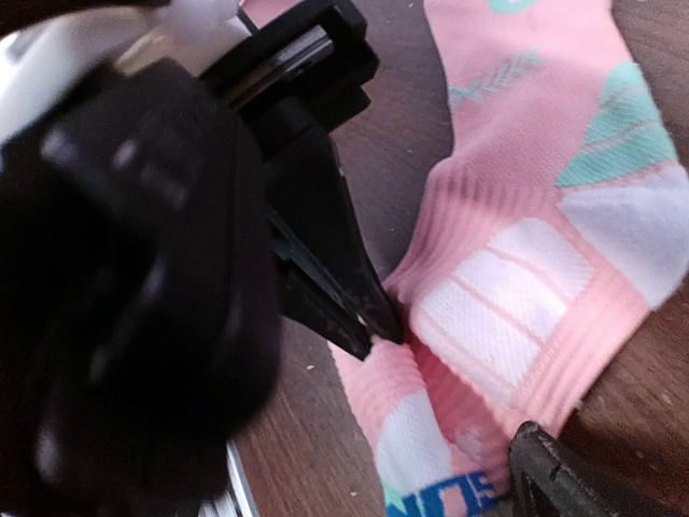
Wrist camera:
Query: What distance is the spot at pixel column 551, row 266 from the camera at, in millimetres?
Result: 102 mm.
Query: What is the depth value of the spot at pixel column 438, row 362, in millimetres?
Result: 115 mm.
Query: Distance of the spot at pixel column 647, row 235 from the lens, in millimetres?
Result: 82 mm.
